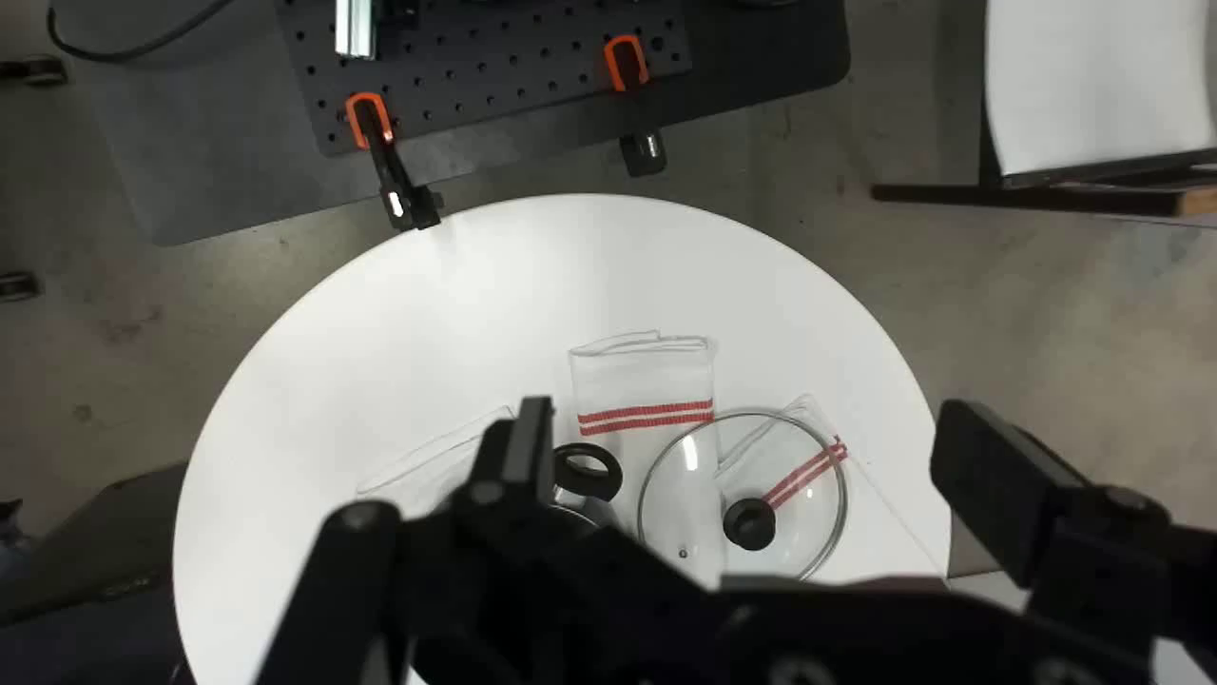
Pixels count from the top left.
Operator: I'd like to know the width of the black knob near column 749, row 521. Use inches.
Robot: 2.3 inches
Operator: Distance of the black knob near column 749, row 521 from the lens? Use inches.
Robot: 30.7 inches
